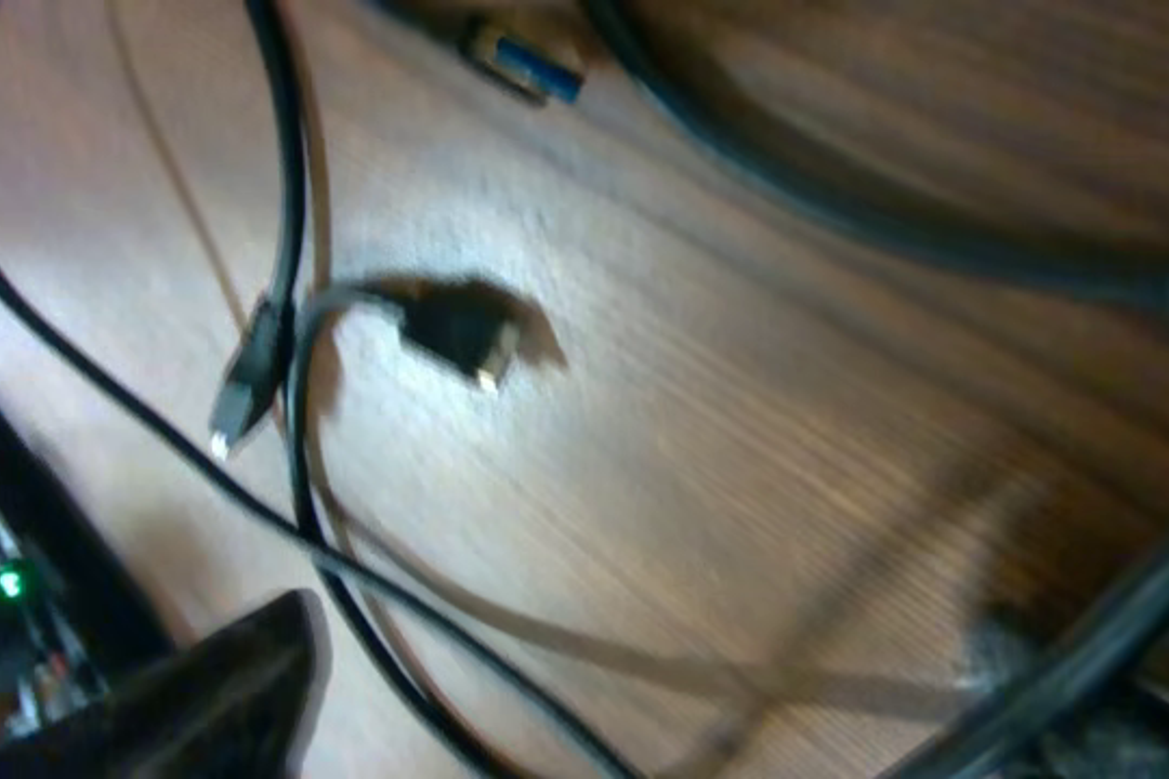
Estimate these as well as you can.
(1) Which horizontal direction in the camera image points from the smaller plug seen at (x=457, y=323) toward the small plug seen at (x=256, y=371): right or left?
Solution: Left.
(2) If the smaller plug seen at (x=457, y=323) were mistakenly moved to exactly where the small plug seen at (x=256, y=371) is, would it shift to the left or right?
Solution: Left.
